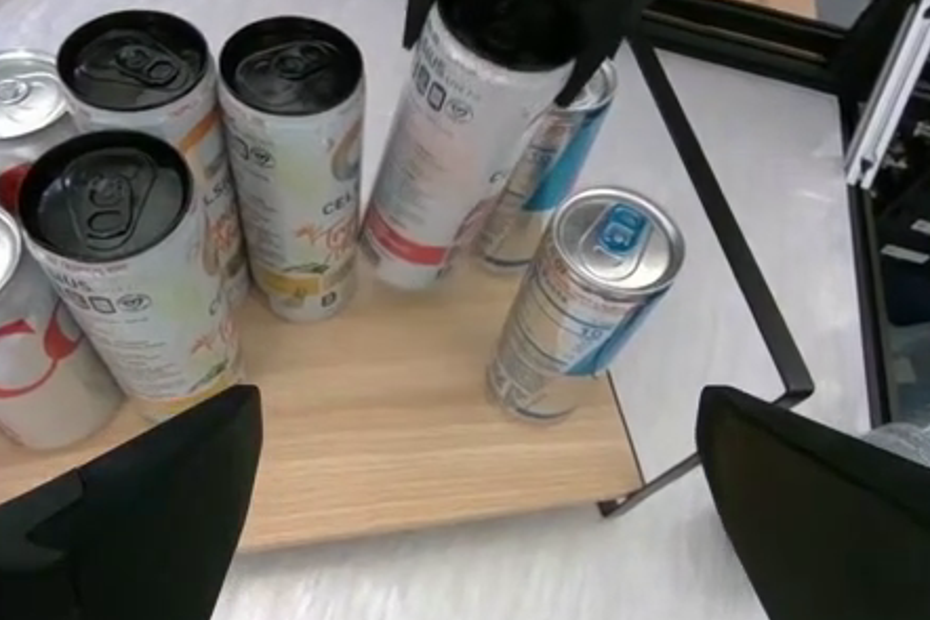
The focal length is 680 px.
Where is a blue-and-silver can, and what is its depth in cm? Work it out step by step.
Location: (579, 310)
Endpoints: (524, 276), (634, 331)
Apparent size = sqrt((634 - 524)^2 + (331 - 276)^2) = 123 px
Physical size: about 4.9 cm
Distance = focal length * physical size / apparent size = 680 * 4.9 / 123 = 27.1 cm
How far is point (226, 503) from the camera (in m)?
0.09
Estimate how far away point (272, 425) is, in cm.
34.2
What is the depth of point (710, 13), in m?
0.60
